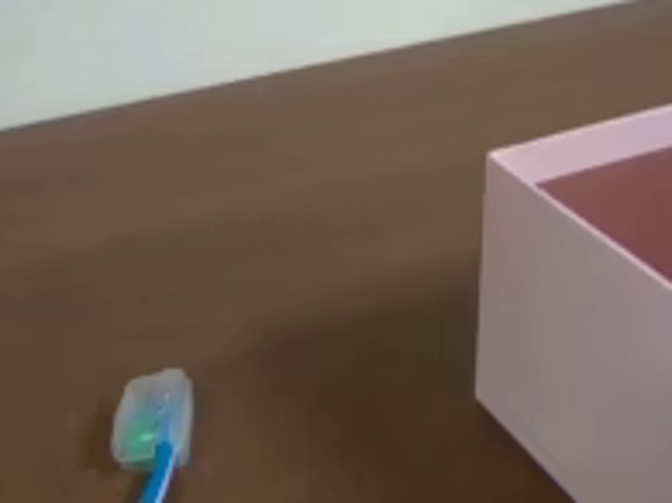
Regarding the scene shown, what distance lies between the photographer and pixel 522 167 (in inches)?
13.65

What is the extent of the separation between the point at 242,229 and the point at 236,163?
68 mm

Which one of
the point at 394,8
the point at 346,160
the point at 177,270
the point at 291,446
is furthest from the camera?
the point at 394,8

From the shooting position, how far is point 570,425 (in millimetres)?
341

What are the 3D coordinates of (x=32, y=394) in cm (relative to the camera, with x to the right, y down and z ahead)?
(-11.2, 5.2, 40.1)

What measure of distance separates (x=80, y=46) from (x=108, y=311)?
8.36 inches

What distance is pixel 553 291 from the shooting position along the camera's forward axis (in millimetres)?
328

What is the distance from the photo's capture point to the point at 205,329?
0.44m

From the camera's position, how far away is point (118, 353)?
0.42 meters

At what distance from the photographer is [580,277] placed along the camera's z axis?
314 millimetres

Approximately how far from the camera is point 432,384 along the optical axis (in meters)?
0.40

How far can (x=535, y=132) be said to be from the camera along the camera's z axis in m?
0.57

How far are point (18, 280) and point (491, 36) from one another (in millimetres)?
348

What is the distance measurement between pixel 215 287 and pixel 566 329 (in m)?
0.18

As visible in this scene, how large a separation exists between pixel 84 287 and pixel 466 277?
0.16 meters

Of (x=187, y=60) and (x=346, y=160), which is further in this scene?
(x=187, y=60)

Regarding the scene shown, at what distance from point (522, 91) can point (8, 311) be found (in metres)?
0.31

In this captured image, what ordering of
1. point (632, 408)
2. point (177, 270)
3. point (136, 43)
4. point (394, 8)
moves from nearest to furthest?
1. point (632, 408)
2. point (177, 270)
3. point (136, 43)
4. point (394, 8)

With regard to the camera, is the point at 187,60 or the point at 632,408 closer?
the point at 632,408

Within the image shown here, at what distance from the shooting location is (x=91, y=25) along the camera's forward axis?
1.968ft

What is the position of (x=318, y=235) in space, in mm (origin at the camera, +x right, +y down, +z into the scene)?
(-9, -7, 494)

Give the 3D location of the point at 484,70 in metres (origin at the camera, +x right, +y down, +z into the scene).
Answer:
(0.081, -0.102, 0.644)
